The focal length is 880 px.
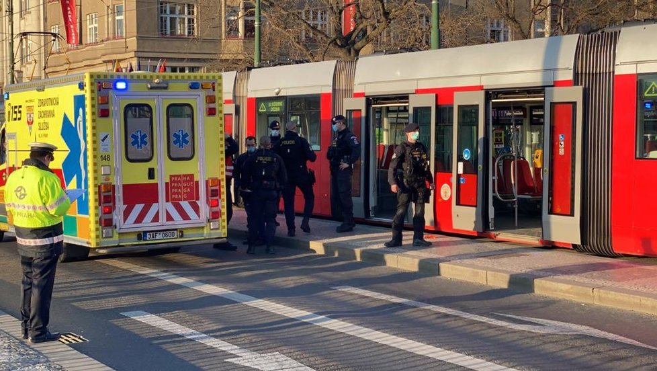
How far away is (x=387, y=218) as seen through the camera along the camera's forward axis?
1614 centimetres

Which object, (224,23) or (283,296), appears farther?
(224,23)

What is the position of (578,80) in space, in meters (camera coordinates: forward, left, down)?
(12.33, -3.48, -1.47)

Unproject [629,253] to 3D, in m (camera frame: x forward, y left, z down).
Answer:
(11.74, -4.00, 0.91)

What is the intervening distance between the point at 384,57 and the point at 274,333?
864 cm

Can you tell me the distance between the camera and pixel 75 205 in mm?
12391

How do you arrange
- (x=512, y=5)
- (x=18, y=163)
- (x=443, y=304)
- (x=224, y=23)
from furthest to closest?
(x=224, y=23) > (x=512, y=5) > (x=18, y=163) > (x=443, y=304)

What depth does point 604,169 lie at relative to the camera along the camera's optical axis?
12.1 m

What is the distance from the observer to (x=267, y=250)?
45.8 feet

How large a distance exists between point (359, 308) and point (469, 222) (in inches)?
193

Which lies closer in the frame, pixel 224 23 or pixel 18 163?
pixel 18 163

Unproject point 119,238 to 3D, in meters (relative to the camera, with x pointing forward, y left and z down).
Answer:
(12.13, 2.87, 0.73)

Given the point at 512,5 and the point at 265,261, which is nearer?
the point at 265,261

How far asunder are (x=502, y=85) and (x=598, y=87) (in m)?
1.67

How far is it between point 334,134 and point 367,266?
194 inches

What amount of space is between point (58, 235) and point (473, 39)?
83.1ft

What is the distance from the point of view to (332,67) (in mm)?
17047

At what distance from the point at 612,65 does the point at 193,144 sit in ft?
19.3

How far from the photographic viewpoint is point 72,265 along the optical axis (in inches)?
505

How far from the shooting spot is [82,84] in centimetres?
1181

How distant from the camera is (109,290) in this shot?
10.7 metres

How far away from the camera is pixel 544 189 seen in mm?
12750

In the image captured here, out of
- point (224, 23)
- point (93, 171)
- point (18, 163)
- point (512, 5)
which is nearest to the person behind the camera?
point (93, 171)
